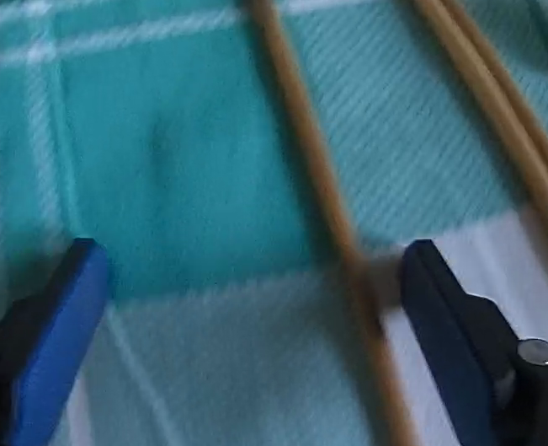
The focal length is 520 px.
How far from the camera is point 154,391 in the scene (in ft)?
0.387

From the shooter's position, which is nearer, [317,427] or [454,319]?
[454,319]

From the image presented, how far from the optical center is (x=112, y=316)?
0.398 feet

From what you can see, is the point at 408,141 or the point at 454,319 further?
the point at 408,141

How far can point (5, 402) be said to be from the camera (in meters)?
0.073

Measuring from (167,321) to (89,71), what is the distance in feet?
0.234

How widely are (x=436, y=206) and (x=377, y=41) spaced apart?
49mm

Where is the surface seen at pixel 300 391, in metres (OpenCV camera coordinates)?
(0.006, 0.040, 0.120)

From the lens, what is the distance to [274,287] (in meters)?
0.124

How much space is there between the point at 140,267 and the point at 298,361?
1.72 inches

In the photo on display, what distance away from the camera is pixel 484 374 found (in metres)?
0.078

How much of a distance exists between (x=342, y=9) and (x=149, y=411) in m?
0.120

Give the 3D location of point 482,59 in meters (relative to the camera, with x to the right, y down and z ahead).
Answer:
(0.061, -0.045, 0.136)

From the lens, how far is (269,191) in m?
0.129

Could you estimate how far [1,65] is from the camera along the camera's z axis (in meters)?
0.133

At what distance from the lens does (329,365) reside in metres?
0.121

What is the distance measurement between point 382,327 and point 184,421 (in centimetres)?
5.2

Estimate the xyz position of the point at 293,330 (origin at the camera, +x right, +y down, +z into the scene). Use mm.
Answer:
(5, 26, 122)

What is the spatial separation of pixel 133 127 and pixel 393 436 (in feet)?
0.336

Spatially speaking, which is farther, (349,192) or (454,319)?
(349,192)

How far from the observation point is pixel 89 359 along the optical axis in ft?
0.389
